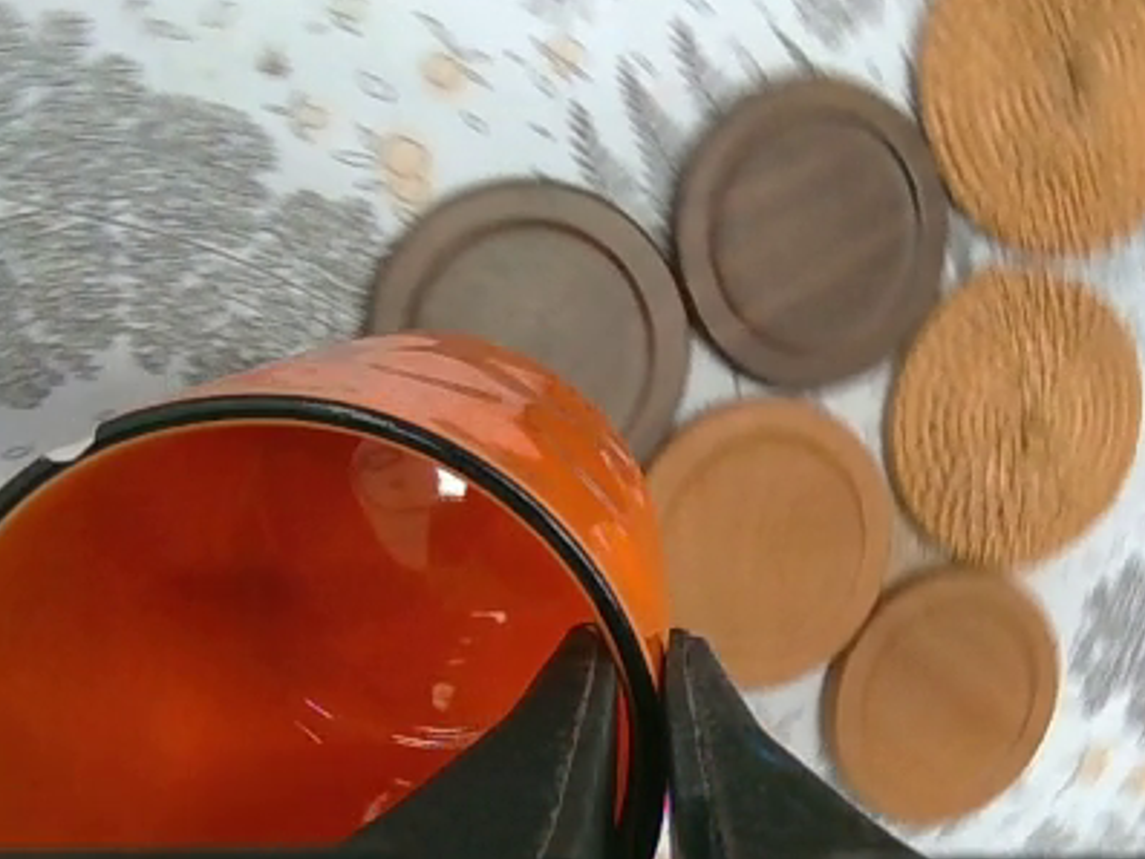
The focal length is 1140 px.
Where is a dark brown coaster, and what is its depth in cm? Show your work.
Position in the image: (811, 217)
Endpoints: (757, 97), (865, 367)
Apparent size = √((865 - 757)² + (367 - 97)²) = 291 px
True size ≈ 8.4 cm
Depth = focal length × true size / apparent size = 1140 × 8.4 / 291 = 32.9 cm
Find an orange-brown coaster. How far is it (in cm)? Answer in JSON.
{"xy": [1062, 30], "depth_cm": 34.5}
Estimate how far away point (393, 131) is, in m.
0.285
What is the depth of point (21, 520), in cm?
12.6
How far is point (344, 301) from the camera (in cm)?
28.9
